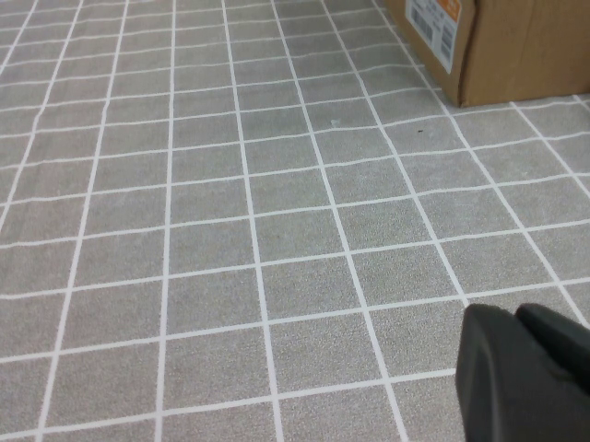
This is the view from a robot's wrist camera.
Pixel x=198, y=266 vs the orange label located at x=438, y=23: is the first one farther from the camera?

No.

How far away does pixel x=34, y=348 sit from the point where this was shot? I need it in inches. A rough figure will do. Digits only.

10

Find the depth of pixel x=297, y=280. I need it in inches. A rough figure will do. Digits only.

11

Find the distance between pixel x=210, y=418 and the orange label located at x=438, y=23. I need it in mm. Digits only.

326

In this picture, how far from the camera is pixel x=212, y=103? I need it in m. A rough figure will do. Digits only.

0.42

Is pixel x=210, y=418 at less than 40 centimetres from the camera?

Yes.

